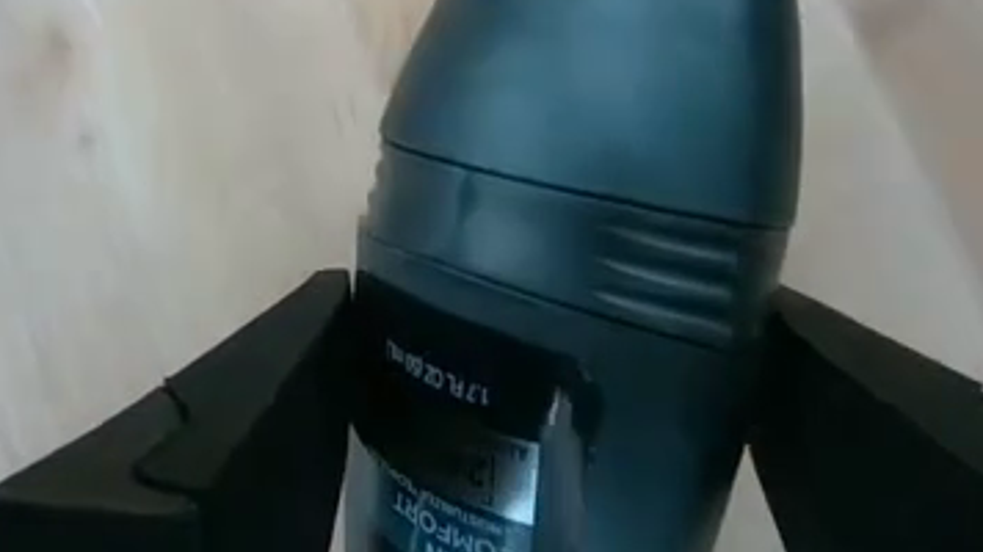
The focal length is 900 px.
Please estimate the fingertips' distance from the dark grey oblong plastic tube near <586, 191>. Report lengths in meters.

0.031 m

